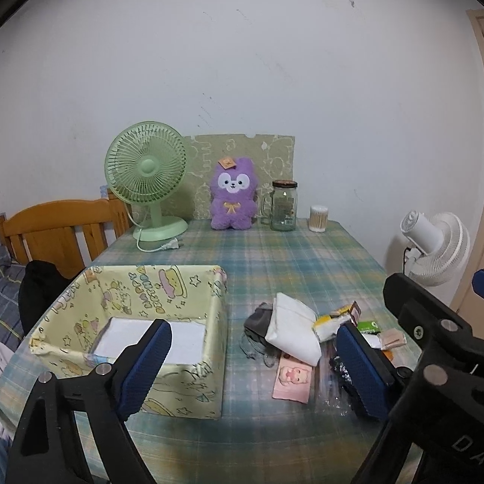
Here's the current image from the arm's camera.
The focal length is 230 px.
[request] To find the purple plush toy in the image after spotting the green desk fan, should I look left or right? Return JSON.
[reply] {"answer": "right"}
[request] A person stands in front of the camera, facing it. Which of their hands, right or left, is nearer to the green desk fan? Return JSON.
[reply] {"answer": "right"}
